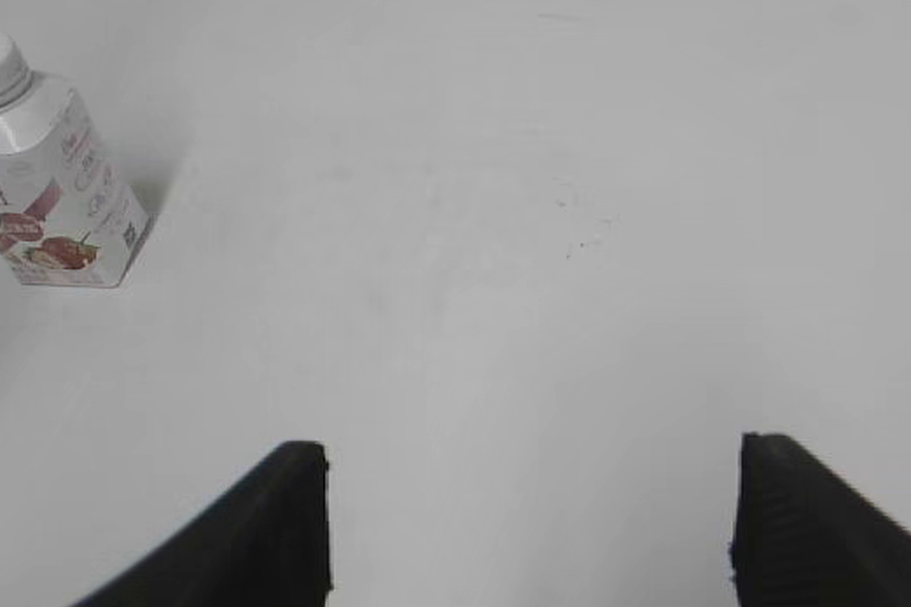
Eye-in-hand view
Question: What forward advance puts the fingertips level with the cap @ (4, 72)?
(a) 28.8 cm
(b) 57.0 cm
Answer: a

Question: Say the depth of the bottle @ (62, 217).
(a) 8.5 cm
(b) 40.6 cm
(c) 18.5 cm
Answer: b

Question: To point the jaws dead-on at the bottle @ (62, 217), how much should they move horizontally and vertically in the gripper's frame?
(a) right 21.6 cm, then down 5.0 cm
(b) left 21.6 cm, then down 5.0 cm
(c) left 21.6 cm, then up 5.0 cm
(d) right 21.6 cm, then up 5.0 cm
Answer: b

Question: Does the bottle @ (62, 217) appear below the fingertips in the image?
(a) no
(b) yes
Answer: a

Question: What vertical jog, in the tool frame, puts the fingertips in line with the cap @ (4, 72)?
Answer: Up 1.7 cm

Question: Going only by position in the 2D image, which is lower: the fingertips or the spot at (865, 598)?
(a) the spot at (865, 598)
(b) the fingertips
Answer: a

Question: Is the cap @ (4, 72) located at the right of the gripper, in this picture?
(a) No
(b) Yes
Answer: a

